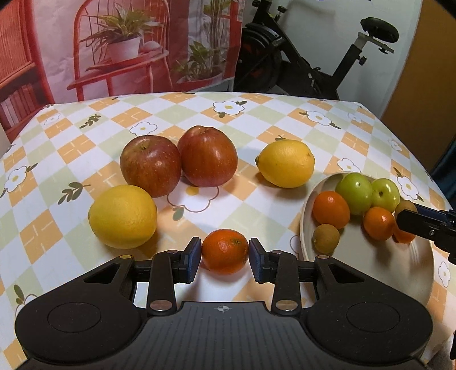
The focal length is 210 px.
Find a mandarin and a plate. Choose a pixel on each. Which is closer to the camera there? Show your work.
Mandarin: at (225, 247), depth ≈ 14.6 cm
Plate: at (371, 255), depth ≈ 18.7 cm
Compare the depths: 14.6 < 18.7
Closer to the camera: mandarin
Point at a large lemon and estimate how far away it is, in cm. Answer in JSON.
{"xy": [122, 216], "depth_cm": 15.2}
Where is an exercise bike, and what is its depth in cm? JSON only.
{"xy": [260, 70], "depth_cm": 117.2}
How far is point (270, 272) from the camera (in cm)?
10.4
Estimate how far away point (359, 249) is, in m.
0.192
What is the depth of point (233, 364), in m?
0.038
